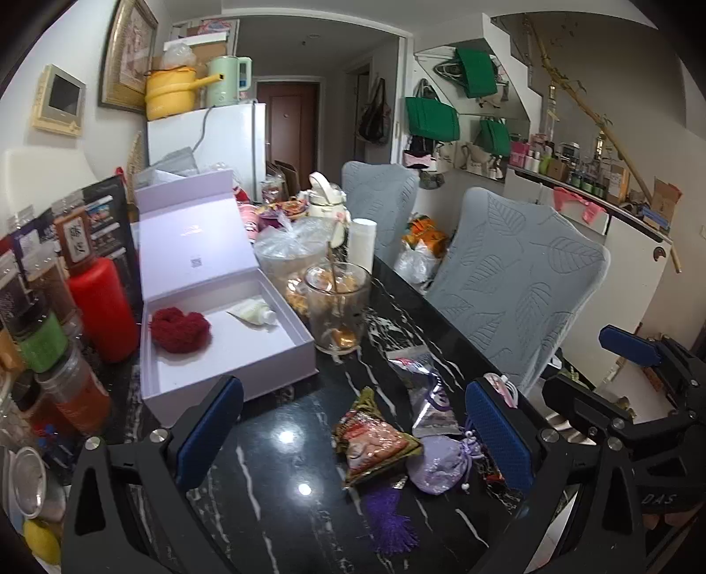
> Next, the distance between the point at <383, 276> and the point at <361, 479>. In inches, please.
about 17.2 in
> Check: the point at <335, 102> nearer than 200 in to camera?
yes
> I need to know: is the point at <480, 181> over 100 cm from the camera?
yes
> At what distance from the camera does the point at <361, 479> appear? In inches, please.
about 8.3 in
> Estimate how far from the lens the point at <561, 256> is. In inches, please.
about 18.0 in
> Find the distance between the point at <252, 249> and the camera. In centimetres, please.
about 48.0 cm
